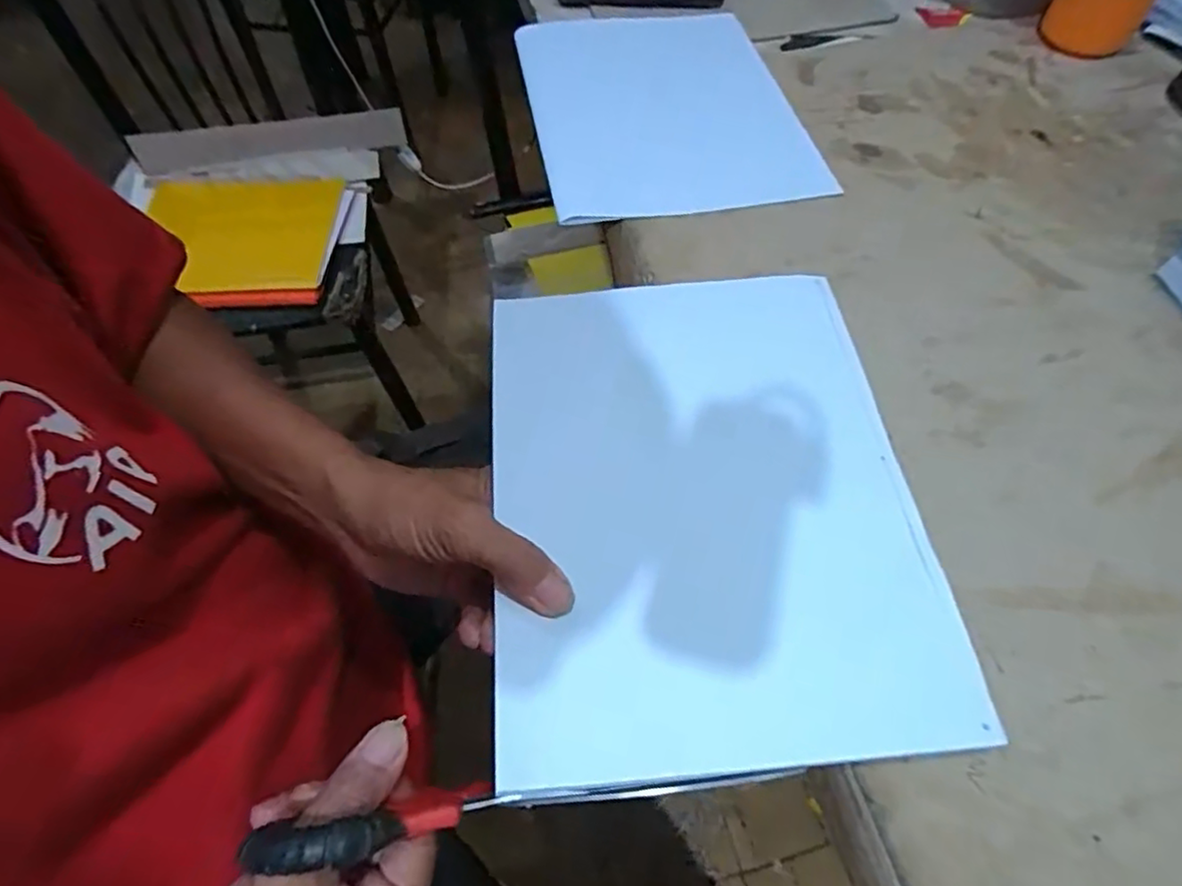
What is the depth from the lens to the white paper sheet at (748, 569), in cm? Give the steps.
Edge pixels: (744, 277), (741, 776)
Actual size across the line of sight ≈ 26.7 cm
Apparent size = √((744 - 741)² + (776 - 277)²) = 499 px
Focal length ≈ 630 px
Depth = focal length × actual size / apparent size = 630 × 26.7 / 499 = 33.7 cm
